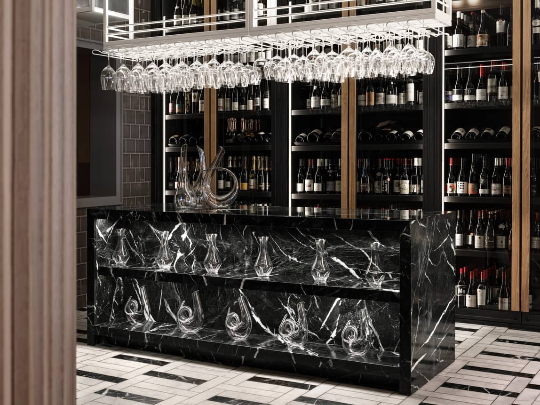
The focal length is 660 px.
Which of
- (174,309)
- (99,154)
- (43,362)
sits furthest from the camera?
(99,154)

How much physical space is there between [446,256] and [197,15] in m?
4.16

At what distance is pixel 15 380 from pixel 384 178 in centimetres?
581

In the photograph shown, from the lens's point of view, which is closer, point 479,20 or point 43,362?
point 43,362

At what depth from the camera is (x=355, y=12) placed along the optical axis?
6286 millimetres

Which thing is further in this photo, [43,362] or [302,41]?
[302,41]

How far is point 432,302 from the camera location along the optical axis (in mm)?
4211

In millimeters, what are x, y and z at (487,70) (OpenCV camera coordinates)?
(1882, -1147, 5855)

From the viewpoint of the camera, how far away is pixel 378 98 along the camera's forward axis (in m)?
6.18

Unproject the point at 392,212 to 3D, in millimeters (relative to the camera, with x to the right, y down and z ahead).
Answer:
(807, 69, 4440)

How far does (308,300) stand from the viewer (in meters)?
4.50

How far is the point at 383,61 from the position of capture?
14.0ft

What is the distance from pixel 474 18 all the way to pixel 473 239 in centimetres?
194

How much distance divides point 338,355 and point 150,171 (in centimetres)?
393

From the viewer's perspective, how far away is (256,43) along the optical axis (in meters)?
4.75

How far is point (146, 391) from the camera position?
3.91 m

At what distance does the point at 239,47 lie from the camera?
4913 mm

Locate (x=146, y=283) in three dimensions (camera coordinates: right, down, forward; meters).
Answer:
(-0.95, 0.62, 5.05)

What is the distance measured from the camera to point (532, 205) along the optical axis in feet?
18.5

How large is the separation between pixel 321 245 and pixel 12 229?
3.80 meters

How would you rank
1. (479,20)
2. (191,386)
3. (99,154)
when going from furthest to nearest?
(99,154)
(479,20)
(191,386)

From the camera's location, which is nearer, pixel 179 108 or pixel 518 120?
pixel 518 120

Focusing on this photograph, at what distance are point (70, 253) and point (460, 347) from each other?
4.79m
